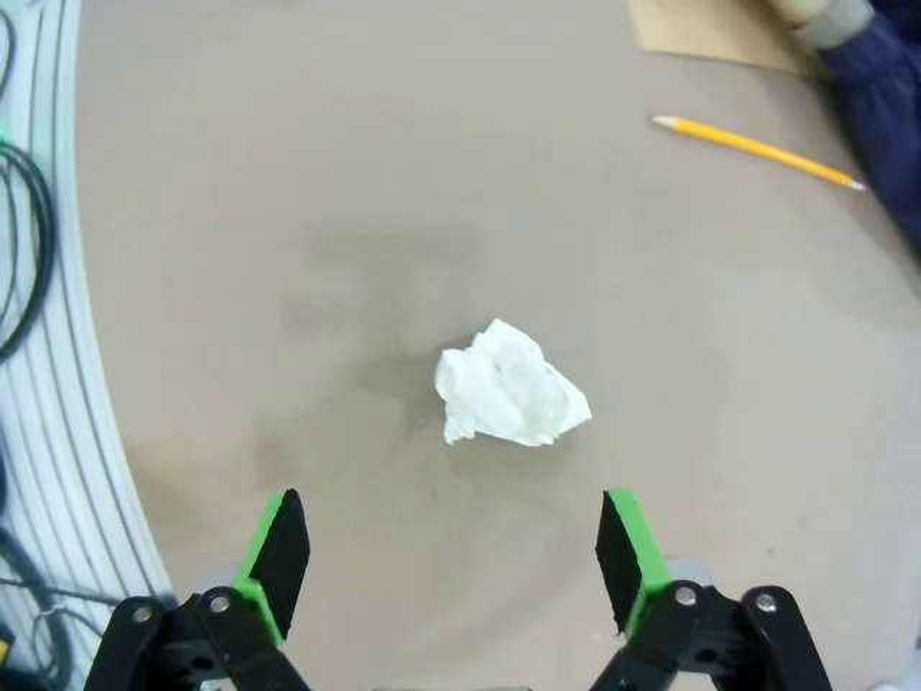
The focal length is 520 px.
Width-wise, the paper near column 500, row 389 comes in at 5.6 cm.
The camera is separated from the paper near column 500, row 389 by 23.2 cm.
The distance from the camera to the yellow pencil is 25.5 cm.
